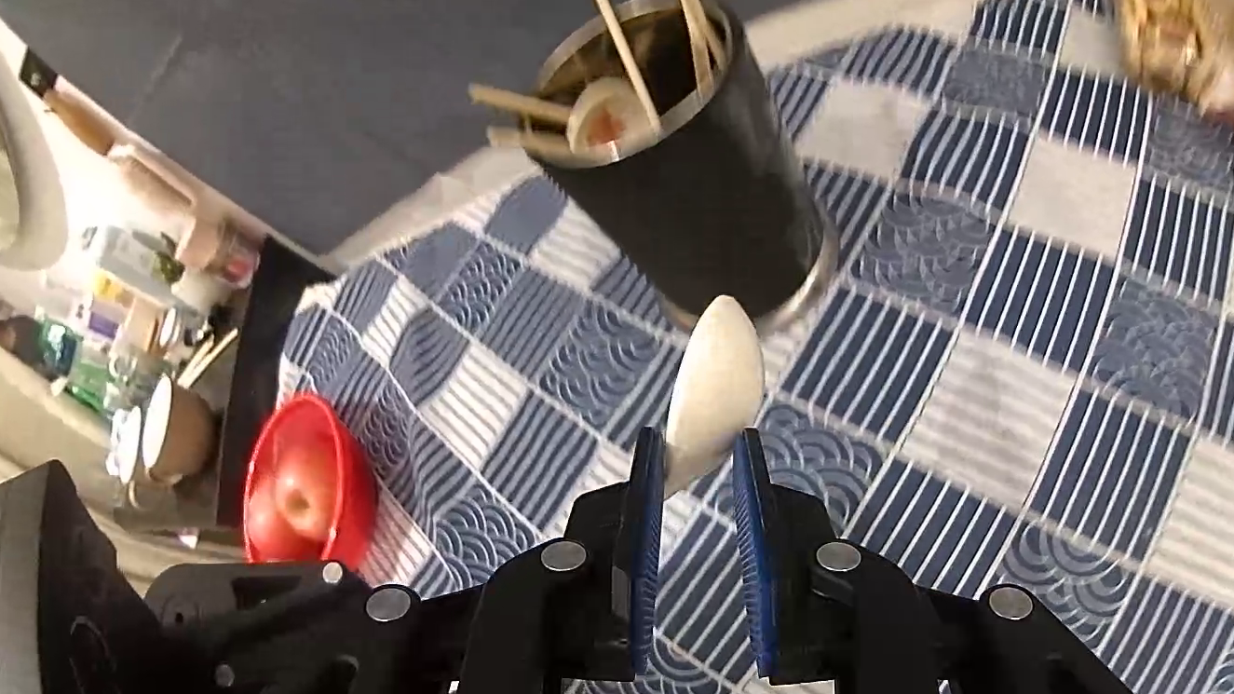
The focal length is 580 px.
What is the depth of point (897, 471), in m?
0.265
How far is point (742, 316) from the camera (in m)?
0.134
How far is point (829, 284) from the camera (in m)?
0.326
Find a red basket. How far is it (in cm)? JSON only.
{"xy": [304, 423], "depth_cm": 40.0}
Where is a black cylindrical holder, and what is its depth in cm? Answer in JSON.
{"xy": [707, 204], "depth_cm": 23.6}
